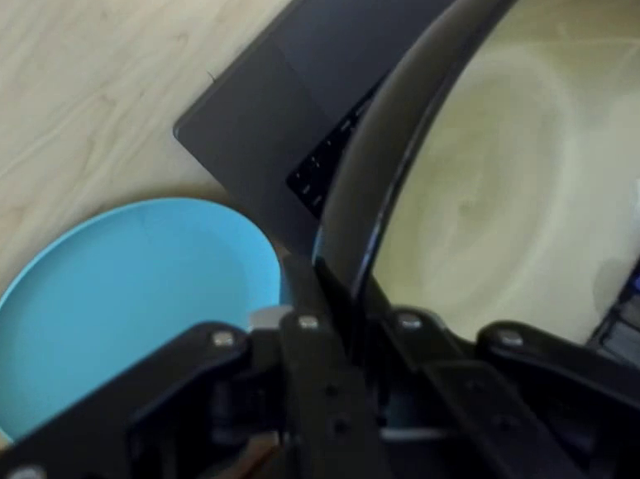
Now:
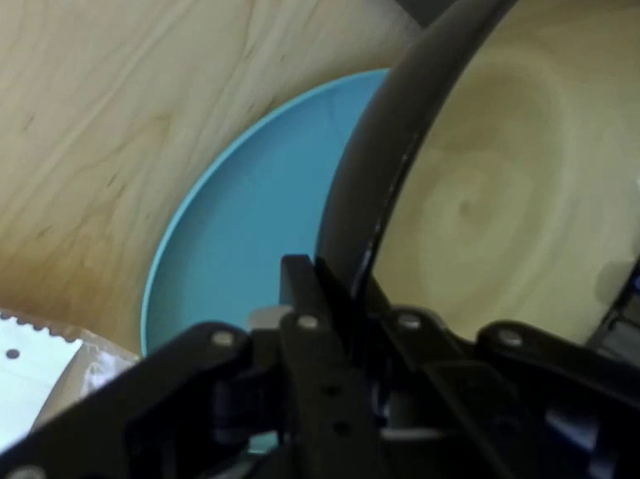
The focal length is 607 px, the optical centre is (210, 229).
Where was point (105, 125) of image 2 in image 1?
out of view
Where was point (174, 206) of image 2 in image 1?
[20, 269]
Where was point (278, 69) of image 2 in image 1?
[106, 188]
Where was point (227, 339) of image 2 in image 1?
on the gripper
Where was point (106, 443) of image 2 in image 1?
on the gripper
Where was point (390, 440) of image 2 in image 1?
on the gripper
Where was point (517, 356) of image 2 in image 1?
on the gripper
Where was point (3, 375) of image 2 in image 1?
out of view
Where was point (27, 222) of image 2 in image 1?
out of view
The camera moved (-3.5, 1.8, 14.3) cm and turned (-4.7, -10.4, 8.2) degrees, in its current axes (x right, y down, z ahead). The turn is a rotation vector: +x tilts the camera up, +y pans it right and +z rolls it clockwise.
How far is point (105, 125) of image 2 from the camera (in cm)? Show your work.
Same point in image 1: out of view, so can't triangulate
Depth by eye ≈ 27.4 cm
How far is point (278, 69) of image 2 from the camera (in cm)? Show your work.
Same point in image 1: (106, 188)
Lens distortion: small
Without the rotation = (106, 188) rotated by (4.7, 10.4, -8.2) degrees = (208, 146)
Disparity in y = 146 − 69 = 77 px
Pixels from centre = 146 − 229 = -83 px
Depth = (focal length × move down − pixels from centre × move ahead) ÷ disparity = (607 × 1.8 − (-83) × 14.3) ÷ 77 = (1092.6 − (-1186.9)) ÷ 77 = 2279.5 ÷ 77 = 29.6 cm
